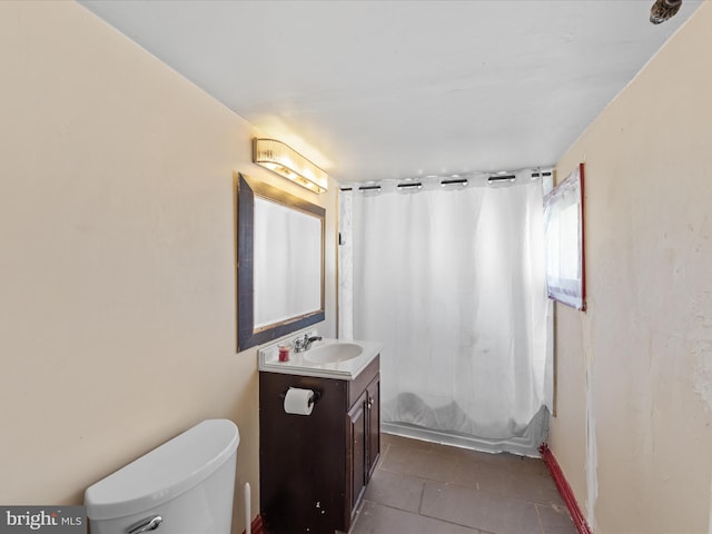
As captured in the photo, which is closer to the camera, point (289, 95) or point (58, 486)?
point (58, 486)

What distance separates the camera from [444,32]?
1.02m

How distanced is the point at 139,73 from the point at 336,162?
4.55 feet

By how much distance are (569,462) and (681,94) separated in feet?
6.68

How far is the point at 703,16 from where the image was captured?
0.88 m

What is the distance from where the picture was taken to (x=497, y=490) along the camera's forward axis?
6.93ft

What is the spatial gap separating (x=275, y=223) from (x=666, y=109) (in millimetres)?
1739

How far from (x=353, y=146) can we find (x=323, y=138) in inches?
8.3

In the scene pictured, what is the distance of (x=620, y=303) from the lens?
134 cm

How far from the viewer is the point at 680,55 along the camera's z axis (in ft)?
3.22

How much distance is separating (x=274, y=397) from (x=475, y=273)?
1756 mm

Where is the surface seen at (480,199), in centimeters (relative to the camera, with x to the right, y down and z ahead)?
(99, -54, 258)

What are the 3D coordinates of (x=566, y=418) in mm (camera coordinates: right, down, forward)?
(1334, 961, 2053)

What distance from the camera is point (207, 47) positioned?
3.61 feet

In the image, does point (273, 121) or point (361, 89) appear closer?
point (361, 89)

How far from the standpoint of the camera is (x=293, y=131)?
180cm

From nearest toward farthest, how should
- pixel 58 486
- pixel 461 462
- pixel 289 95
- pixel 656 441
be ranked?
1. pixel 58 486
2. pixel 656 441
3. pixel 289 95
4. pixel 461 462

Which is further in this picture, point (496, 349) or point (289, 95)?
point (496, 349)

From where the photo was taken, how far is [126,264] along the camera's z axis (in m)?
1.06

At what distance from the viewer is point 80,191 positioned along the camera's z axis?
3.06 ft

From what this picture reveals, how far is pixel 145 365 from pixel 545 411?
2671 mm

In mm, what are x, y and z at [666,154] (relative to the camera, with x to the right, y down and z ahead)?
(989, -359, 1031)

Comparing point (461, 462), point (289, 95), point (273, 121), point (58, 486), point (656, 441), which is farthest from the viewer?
point (461, 462)
